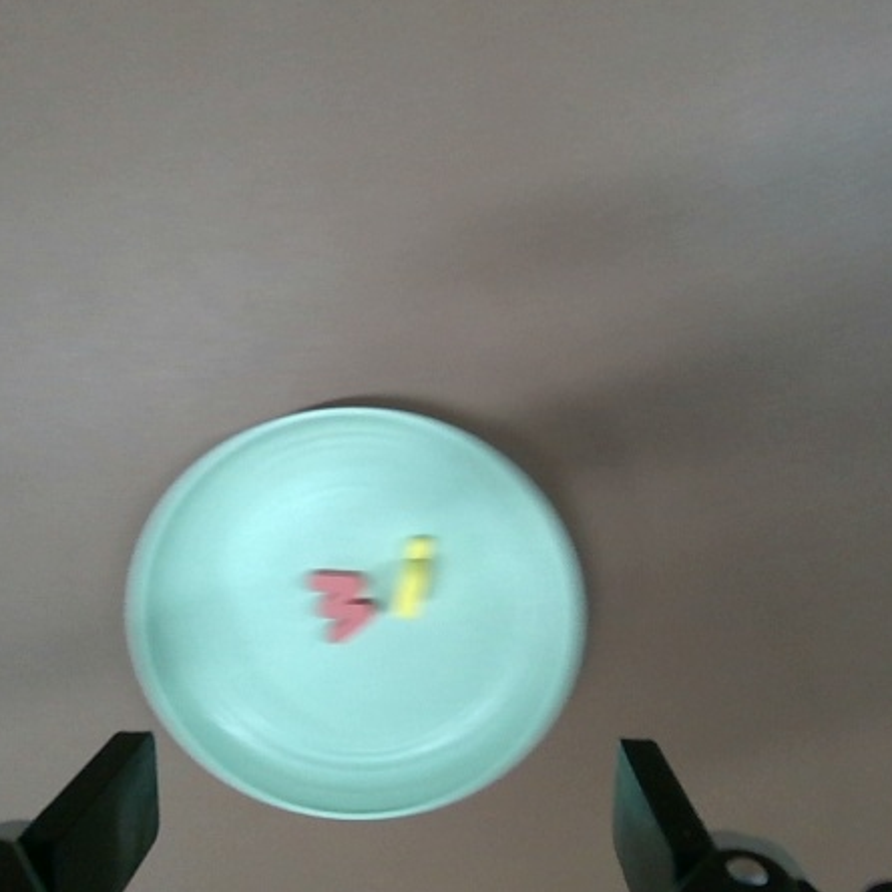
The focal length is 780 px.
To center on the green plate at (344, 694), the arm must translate left.
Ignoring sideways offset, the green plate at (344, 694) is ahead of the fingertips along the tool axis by 21.0 cm.
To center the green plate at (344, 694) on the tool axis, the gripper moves 3.6 cm left and 5.9 cm down.
